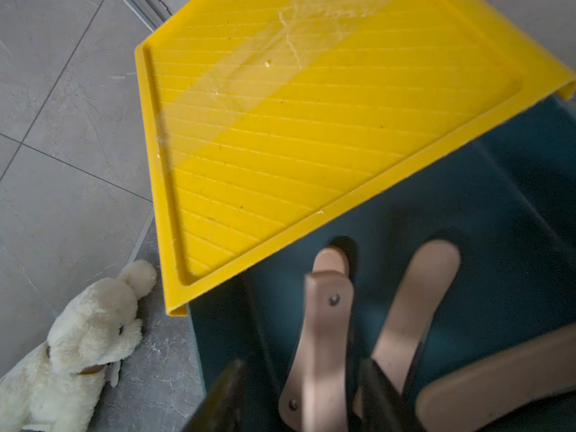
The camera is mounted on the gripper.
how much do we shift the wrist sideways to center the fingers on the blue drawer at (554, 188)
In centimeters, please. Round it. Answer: Approximately 11 centimeters right.
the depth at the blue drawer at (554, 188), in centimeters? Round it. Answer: 12 centimeters from the camera.
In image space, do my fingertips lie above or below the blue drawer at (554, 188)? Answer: In the photo, the fingertips are below the blue drawer at (554, 188).
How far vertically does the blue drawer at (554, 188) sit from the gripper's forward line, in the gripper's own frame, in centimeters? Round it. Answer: Shift 5 centimeters up to line up.
